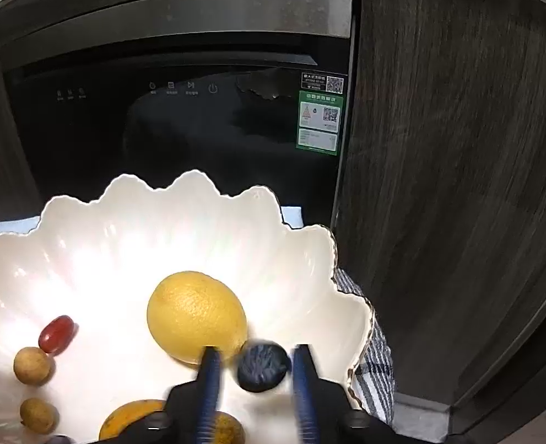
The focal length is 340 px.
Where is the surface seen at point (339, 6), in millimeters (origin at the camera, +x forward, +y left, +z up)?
(263, -62, 200)

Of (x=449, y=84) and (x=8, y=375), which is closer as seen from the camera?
(x=8, y=375)

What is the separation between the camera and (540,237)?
1.009 ft

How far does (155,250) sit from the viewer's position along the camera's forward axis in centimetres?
26.1

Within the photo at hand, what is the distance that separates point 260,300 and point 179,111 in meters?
0.270

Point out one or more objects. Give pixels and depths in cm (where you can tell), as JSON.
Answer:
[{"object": "white scalloped bowl", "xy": [162, 187]}, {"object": "dark blue round fruit", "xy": [263, 365], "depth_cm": 11.2}, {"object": "black glass appliance door", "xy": [184, 118]}, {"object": "red grape", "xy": [58, 335], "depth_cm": 19.6}, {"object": "lemon", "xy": [196, 317], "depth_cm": 17.5}]

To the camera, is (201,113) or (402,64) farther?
(201,113)

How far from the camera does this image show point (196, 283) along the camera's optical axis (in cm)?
18.6

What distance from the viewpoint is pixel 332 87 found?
31.4cm

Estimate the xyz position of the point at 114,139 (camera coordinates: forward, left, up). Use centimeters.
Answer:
(44.7, 22.7, 12.6)

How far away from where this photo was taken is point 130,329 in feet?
0.723

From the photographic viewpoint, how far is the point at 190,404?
0.268ft

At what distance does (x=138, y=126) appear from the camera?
0.421 m

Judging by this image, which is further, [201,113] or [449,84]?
[201,113]

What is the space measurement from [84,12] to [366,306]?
0.467 meters

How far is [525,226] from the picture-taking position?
0.310 meters

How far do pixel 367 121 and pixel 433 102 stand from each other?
2.81 inches

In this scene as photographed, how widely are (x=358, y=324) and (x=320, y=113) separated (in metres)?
0.240
